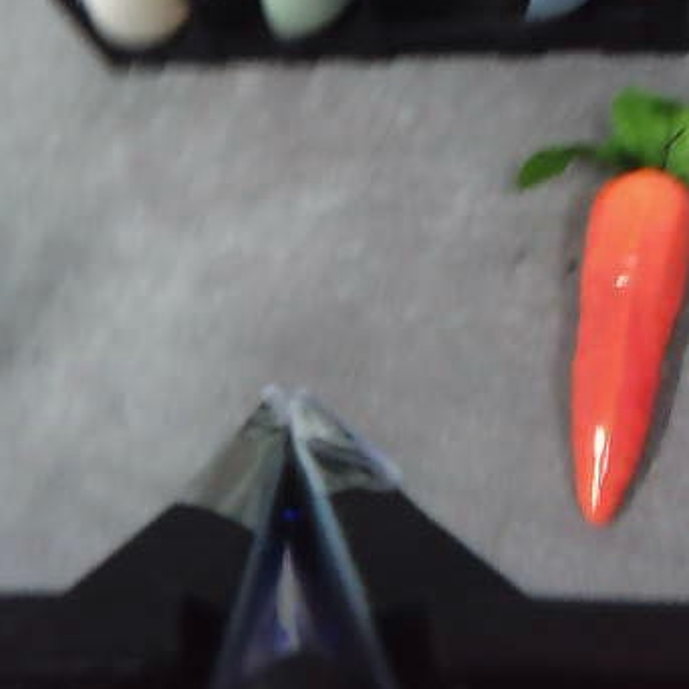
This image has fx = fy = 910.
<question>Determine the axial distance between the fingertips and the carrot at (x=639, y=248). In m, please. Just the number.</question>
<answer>0.209</answer>
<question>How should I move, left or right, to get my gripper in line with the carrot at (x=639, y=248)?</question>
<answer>right</answer>
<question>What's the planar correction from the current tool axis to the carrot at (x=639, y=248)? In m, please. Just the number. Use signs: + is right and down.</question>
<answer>0.134, 0.055</answer>
